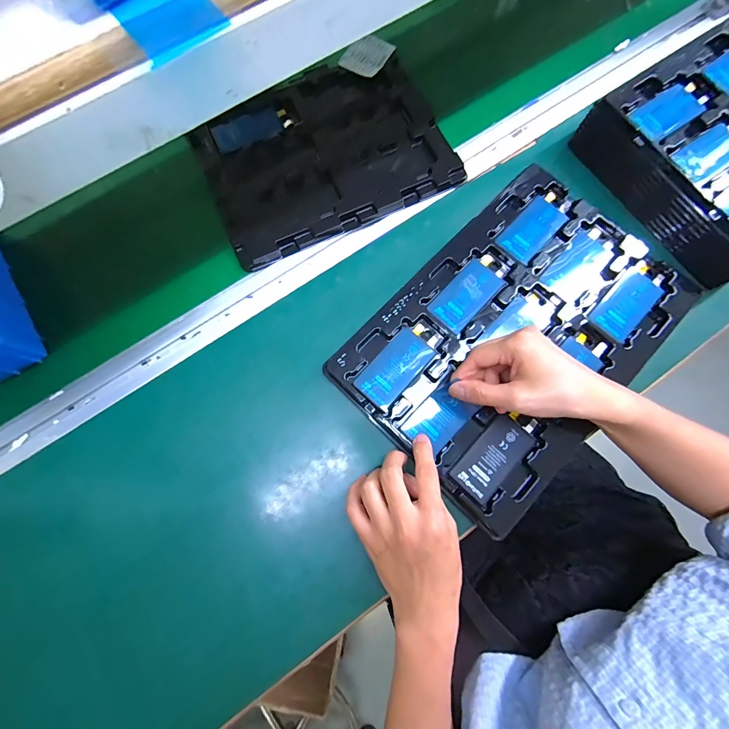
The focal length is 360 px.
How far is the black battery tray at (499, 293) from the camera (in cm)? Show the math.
Opposite edges: (618, 225), (401, 450)
Physical size ~ 31.9 cm
Size in pixels = sqrt((618 - 401)**2 + (450 - 225)**2) = 313 px
Distance from the camera = focal length * physical size / size in pixels = 360 * 31.9 / 313 = 36.7 cm
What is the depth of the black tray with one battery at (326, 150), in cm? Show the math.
Opposite edges: (213, 200), (431, 108)
Physical size ~ 28.0 cm
Size in pixels = sqrt((431 - 213)**2 + (200 - 108)**2) = 237 px
Distance from the camera = focal length * physical size / size in pixels = 360 * 28.0 / 237 = 42.5 cm
